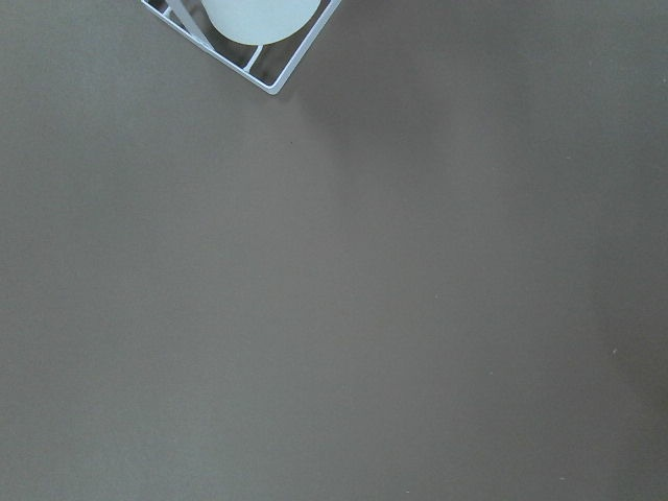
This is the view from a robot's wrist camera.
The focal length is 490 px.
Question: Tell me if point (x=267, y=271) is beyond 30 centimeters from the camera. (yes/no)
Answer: yes

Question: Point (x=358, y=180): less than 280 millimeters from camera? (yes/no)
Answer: no

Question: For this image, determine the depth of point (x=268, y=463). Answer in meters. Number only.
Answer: 0.366

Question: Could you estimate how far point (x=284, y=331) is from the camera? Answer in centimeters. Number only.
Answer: 36.9

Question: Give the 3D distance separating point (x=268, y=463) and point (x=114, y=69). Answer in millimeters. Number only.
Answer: 332

